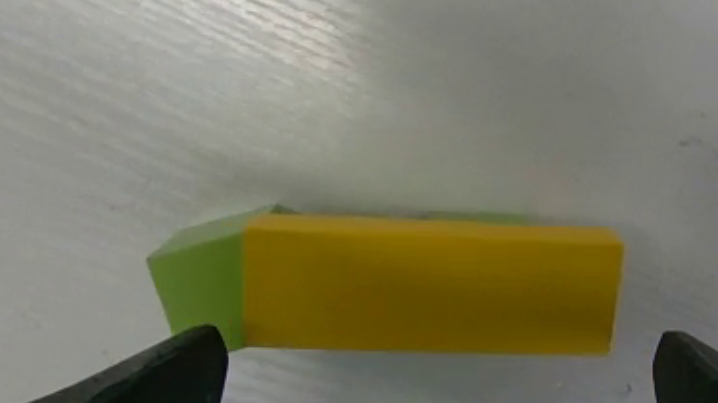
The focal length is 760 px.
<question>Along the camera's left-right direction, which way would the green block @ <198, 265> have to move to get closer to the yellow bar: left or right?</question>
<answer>right</answer>
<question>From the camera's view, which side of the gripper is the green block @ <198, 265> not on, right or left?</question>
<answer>right</answer>
